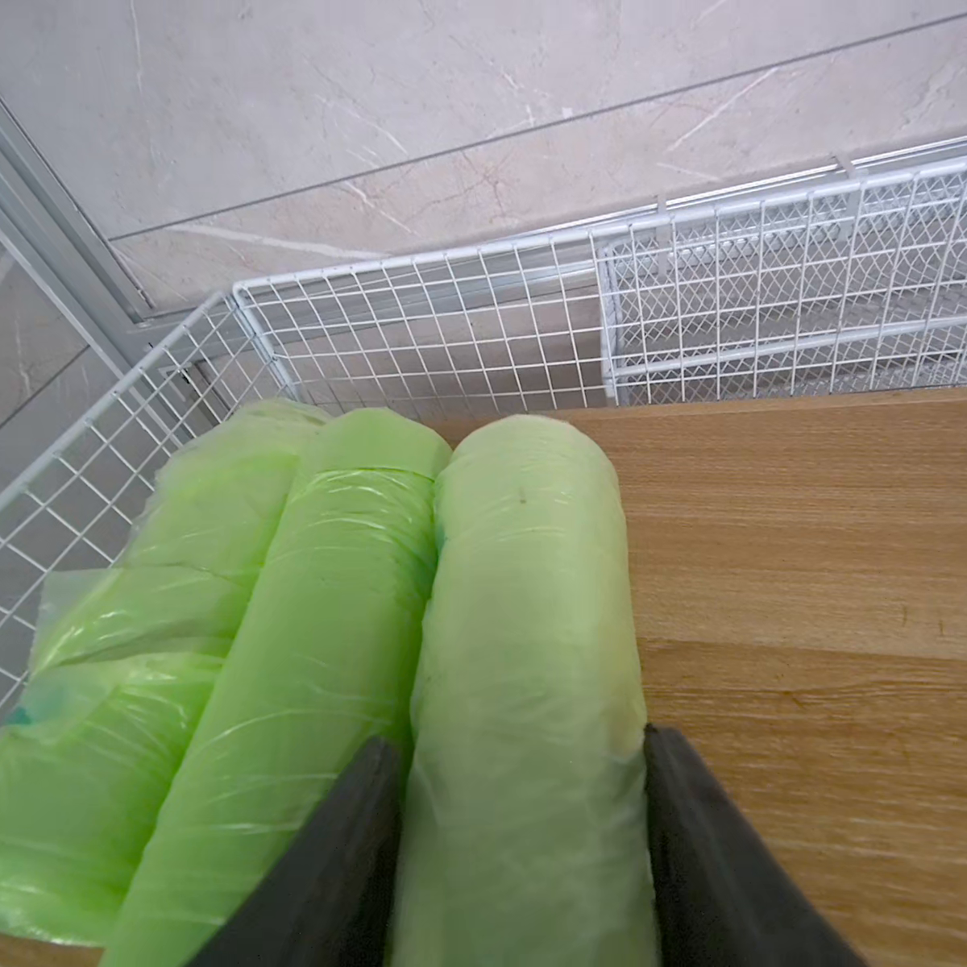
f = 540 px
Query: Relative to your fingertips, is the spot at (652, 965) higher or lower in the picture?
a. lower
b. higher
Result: a. lower
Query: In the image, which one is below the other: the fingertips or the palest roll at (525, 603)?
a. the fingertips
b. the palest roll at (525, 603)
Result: a. the fingertips
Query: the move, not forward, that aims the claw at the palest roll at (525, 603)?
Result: 0.001m right / 0.020m up
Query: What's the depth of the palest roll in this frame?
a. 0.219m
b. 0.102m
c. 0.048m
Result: b. 0.102m
